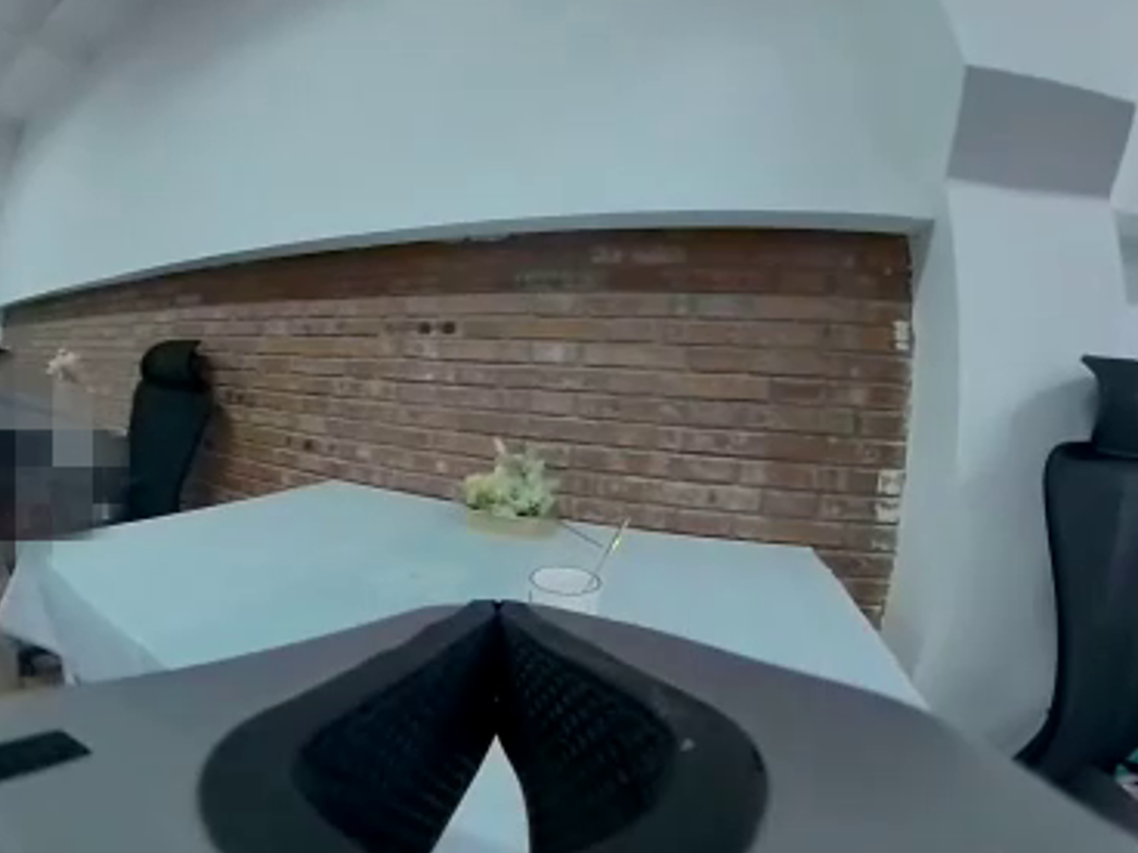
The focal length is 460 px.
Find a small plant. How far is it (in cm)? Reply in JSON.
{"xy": [511, 486], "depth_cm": 92.7}
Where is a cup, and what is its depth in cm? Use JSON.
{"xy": [561, 585], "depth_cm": 47.2}
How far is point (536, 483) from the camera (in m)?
0.930
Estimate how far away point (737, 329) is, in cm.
92.6
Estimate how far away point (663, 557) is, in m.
0.806
